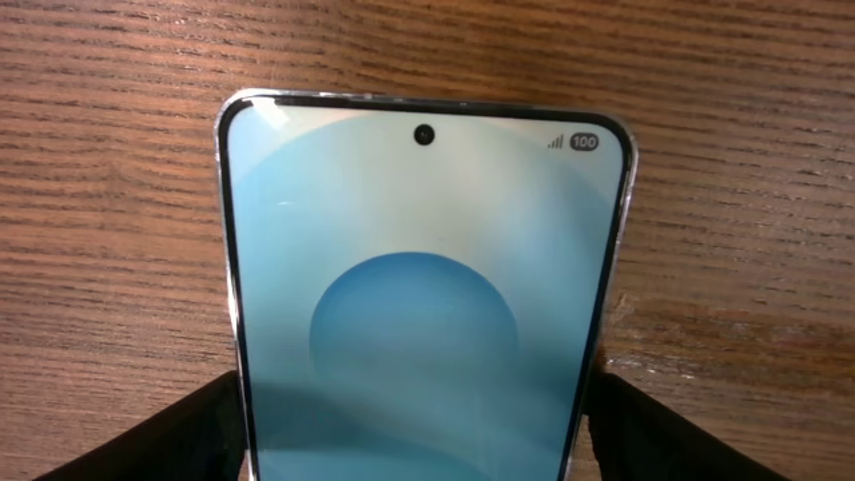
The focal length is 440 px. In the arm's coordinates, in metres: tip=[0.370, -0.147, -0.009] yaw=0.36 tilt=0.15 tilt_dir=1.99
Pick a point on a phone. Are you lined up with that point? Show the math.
Phone: pixel (425, 213)
Going straight down, the gripper lands at: (424, 395)
Error right in the image ≈ 0.000 m
Error up in the image ≈ 0.042 m
Image right, in the arm's axes = (cos(yaw), sin(yaw)) = (cos(0.36), sin(0.36)) = (0.936, 0.352)
Image up, in the arm's axes = (-sin(yaw), cos(yaw)) = (-0.352, 0.936)
Move = error right × image right + error up × image up = 0.000 × (0.936, 0.352) + 0.042 × (-0.352, 0.936) = (-0.015, 0.039) m
New position = tip + move = (0.370, -0.147) + (-0.015, 0.039) = (0.355, -0.108) m
Length of the move = √((-0.015)² + 0.039²) = 0.042 m
Lined up (within 0.02 m)? 0.042 ≥ 0.02, so no
